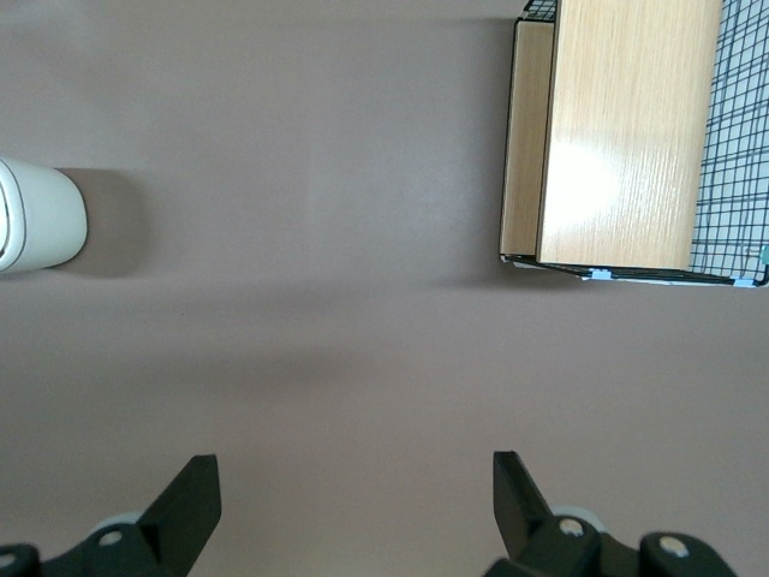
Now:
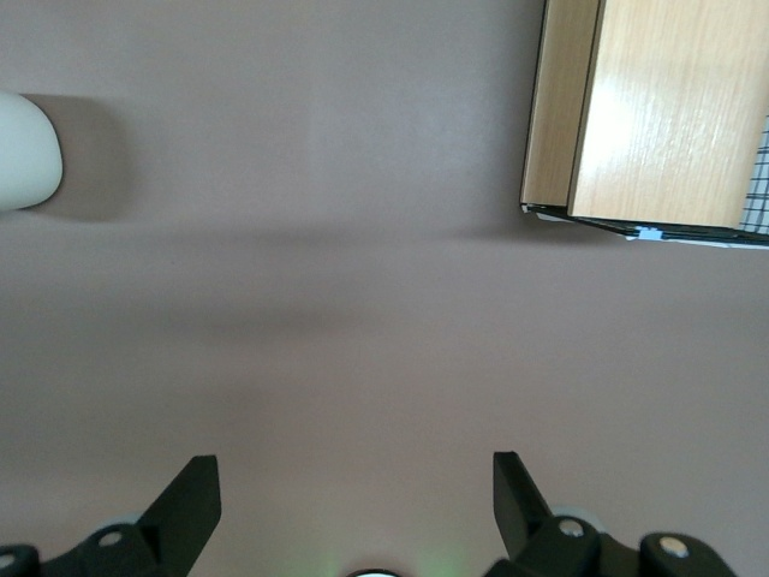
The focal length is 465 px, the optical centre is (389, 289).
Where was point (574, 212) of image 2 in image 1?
[542, 259]
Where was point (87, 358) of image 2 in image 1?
[97, 407]
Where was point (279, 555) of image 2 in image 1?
out of view
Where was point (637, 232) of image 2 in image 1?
[590, 273]
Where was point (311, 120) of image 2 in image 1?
[310, 185]
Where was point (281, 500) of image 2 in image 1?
[281, 547]
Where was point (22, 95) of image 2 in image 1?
[56, 169]
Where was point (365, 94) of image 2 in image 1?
[357, 162]
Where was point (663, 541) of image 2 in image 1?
on the gripper
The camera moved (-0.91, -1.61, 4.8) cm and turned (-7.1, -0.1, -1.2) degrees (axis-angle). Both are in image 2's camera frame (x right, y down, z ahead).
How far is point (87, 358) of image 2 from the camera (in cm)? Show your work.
In image 1: (97, 407)
Lens distortion: small
With the camera's turn undone = (97, 407) rotated by (7.1, 0.1, 1.2) degrees = (103, 341)
Disparity in y = 341 − 358 = -17 px
Pixels from centre = 341 − 289 = 52 px
Depth = (focal length × move down − pixels from centre × move ahead) / disparity = (465 × (-1.61) − 52 × 4.8) / (-17) = (-748.65 − 249.6) / (-17) = -998.25 / (-17) = 58.7 cm
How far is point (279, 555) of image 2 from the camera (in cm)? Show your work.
In image 1: out of view, so can't triangulate
Depth ≈ 67.1 cm
